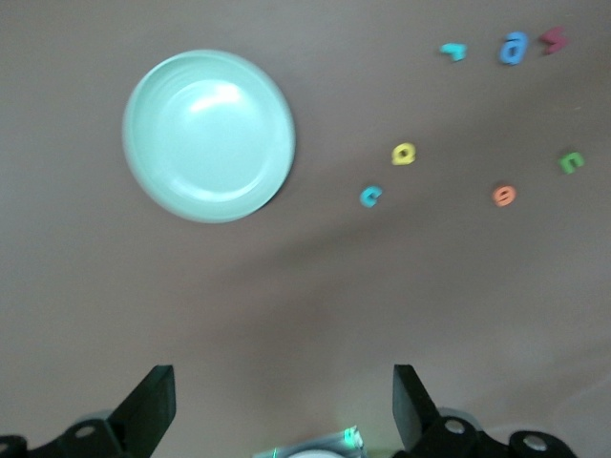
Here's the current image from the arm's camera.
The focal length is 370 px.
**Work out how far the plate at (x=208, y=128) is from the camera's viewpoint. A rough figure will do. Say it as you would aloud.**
Forty-five centimetres

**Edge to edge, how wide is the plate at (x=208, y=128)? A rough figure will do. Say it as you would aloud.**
Twenty centimetres

